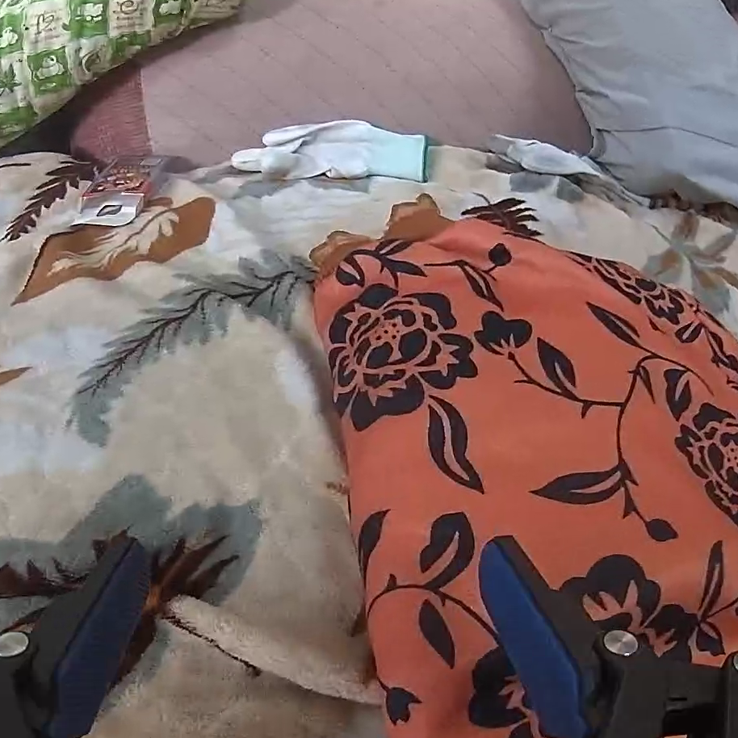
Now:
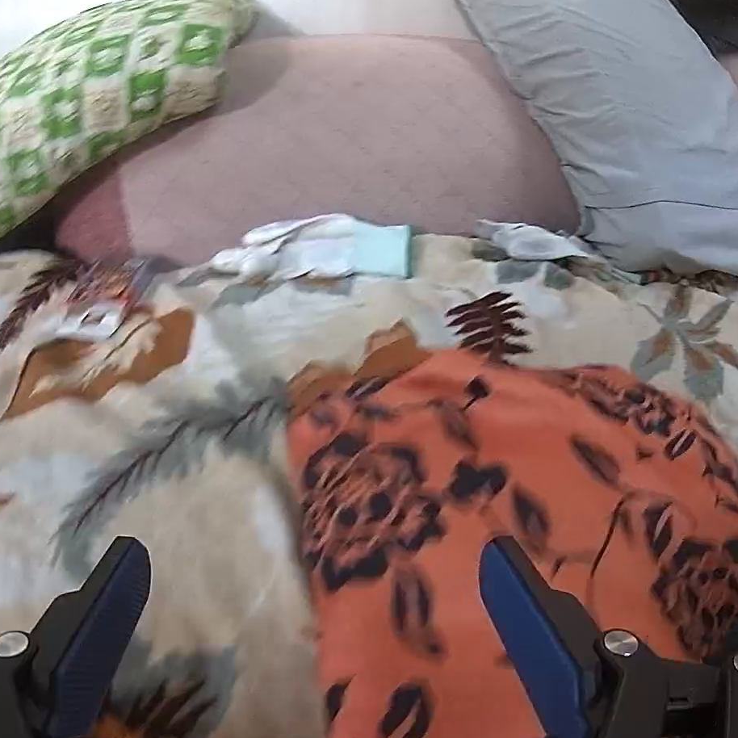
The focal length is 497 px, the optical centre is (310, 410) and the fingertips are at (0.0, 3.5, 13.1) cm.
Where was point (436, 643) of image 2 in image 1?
[474, 472]
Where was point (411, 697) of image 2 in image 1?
[450, 529]
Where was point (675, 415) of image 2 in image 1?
[684, 306]
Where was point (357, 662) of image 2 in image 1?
[392, 495]
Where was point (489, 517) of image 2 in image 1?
[516, 364]
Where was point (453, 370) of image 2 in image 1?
[475, 237]
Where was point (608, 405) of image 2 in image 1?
[621, 285]
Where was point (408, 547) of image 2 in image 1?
[439, 385]
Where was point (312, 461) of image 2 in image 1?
[339, 315]
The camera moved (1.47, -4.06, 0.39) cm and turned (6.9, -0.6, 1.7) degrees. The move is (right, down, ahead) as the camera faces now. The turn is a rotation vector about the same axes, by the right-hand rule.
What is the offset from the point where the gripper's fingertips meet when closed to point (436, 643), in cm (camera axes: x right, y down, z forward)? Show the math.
Same point in image 1: (474, 472)
Lens distortion: too large to triangulate
Depth ≈ 15.1 cm
Right of the camera ≈ 4.2 cm
Down from the camera ≈ 7.9 cm
From the fingertips = (right, down, depth) - fingertips = (4.2, 7.9, 15.1) - (0.0, 3.5, 13.1) = (4.2, 4.4, 2.0) cm
Between the fingers? no
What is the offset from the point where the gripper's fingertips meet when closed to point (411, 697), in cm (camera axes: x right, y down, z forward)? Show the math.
Same point in image 1: (450, 529)
Lens distortion: too large to triangulate
Depth ≈ 14.0 cm
Right of the camera ≈ 3.3 cm
Down from the camera ≈ 9.4 cm
From the fingertips = (right, down, depth) - fingertips = (3.3, 9.4, 14.0) - (0.0, 3.5, 13.1) = (3.3, 5.9, 0.9) cm
Between the fingers? no
